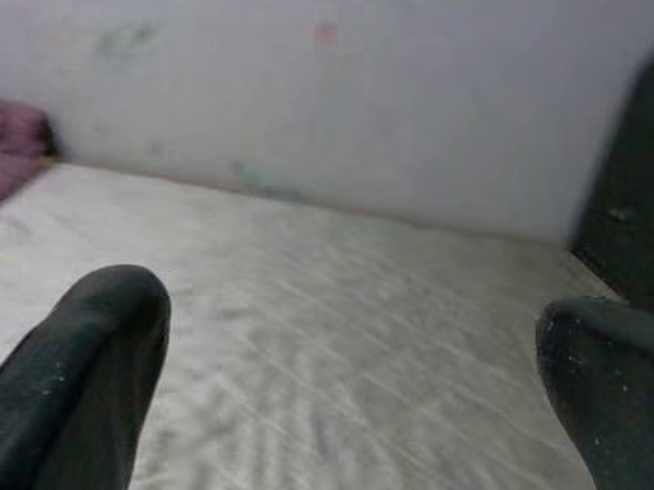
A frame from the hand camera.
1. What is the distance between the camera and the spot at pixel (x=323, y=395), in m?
0.798 meters
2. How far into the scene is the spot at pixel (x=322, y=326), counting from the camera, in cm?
95.2 centimeters
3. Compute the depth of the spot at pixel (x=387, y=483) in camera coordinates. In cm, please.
67.6 centimeters
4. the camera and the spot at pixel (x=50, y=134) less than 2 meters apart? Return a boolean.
true
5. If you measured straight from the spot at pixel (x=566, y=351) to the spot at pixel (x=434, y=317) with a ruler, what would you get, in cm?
98.1 centimeters
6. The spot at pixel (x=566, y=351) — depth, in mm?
94 millimeters
